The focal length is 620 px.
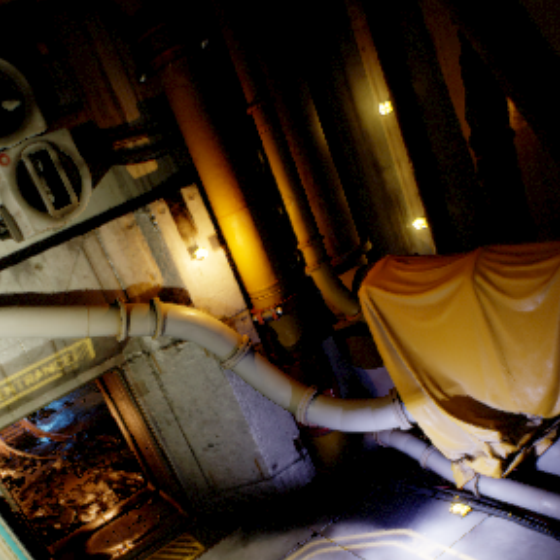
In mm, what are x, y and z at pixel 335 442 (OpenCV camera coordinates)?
(727, 2147, 7978)

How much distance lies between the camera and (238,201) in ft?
24.4

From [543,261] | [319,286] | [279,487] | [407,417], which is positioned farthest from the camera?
[279,487]

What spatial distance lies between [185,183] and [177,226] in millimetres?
708

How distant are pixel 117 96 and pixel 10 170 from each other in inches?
68.9

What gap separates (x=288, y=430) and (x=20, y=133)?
4.57 metres

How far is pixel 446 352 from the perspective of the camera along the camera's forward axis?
6.40 meters

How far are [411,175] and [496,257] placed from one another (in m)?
2.37

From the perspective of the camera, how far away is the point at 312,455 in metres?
8.59

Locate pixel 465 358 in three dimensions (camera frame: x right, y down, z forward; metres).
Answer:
(1.81, 0.81, 6.24)

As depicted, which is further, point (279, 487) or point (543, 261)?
point (279, 487)

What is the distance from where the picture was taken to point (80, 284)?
682cm

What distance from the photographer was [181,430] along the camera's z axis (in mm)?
7707

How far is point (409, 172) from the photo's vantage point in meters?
7.90

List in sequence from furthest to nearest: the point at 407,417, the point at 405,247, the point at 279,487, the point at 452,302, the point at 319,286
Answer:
1. the point at 405,247
2. the point at 279,487
3. the point at 319,286
4. the point at 407,417
5. the point at 452,302

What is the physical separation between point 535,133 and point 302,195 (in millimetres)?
2286

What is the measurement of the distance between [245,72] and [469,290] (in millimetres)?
3212

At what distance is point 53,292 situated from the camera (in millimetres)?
6668

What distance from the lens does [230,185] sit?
7393mm

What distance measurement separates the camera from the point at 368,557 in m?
6.09

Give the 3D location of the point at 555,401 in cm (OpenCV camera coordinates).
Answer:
(244, 112, 566)

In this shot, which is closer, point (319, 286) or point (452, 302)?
point (452, 302)
